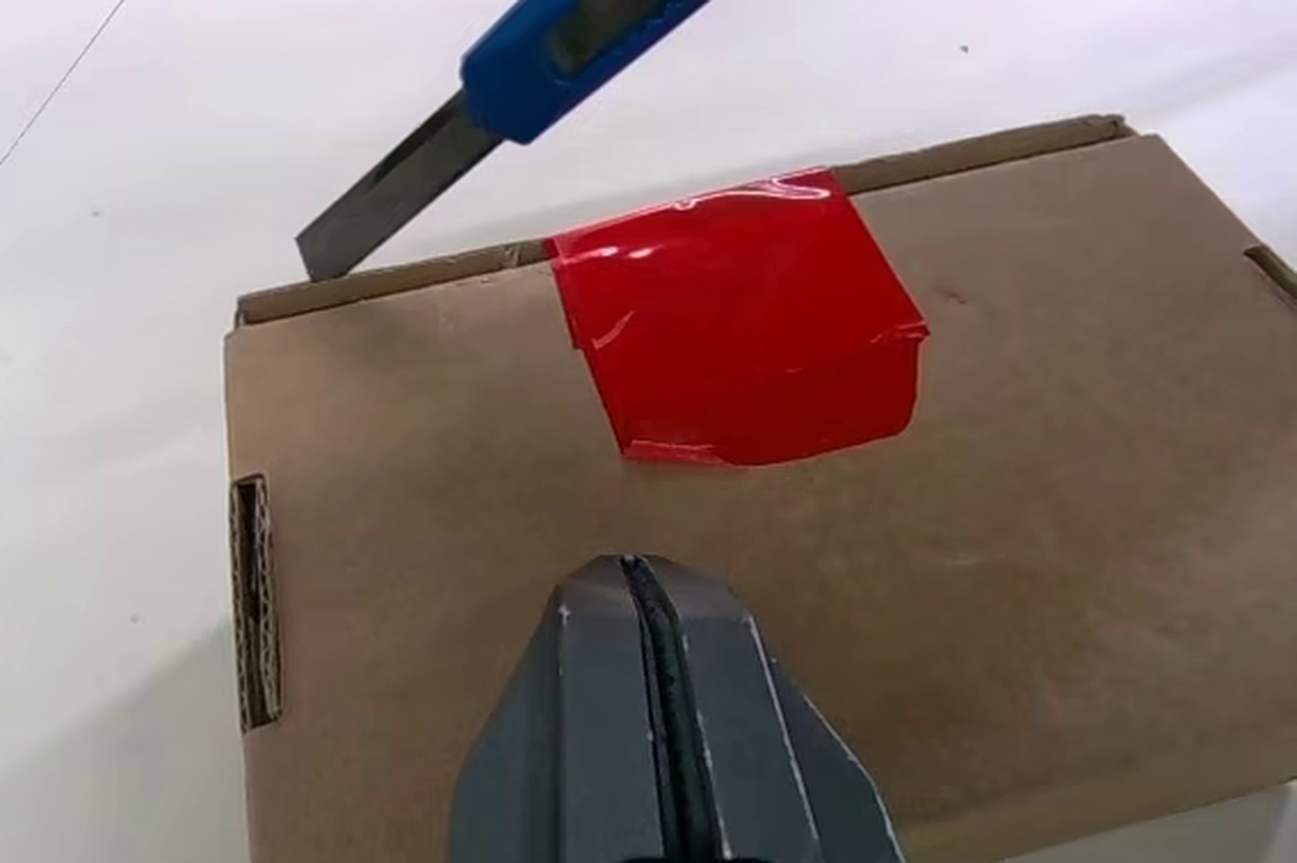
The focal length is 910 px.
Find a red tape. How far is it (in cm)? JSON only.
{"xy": [743, 318], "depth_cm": 12.0}
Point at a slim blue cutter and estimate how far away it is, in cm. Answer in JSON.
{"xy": [524, 85], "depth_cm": 11.8}
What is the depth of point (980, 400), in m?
0.12
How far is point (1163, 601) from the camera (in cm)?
9.8
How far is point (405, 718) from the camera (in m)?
0.10
